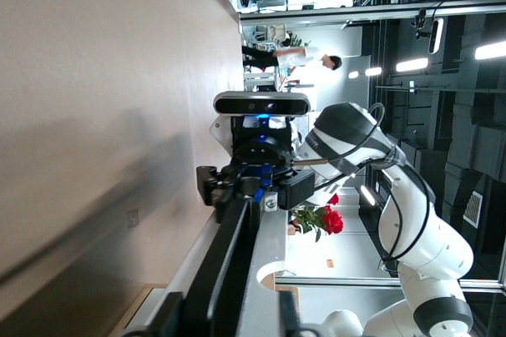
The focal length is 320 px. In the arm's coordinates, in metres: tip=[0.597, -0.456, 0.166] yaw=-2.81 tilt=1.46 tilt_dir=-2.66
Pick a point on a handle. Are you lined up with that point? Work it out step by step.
Handle: pixel (225, 266)
Where the gripper would land if lowered straight down: left of the picture
Error right in the picture ~ 0.009 m
Error up in the picture ~ 0.019 m
Picture right, in the arm's axes = (cos(yaw), sin(yaw)) = (cos(-2.81), sin(-2.81)) = (-0.946, -0.326)
Picture up, in the arm's axes = (-sin(yaw), cos(yaw)) = (0.326, -0.946)
Move = error right * picture right + error up * picture up = 0.009 * (-0.946, -0.326) + 0.019 * (0.326, -0.946) = (-0.002, -0.021) m
Goal = tip + move = (0.597, -0.456) + (-0.002, -0.021) = (0.595, -0.477) m
Length of the move = sqrt((-0.002)**2 + (-0.021)**2) = 0.021 m
Lined up (within 0.02 m)? 0.021 >= 0.02, so no
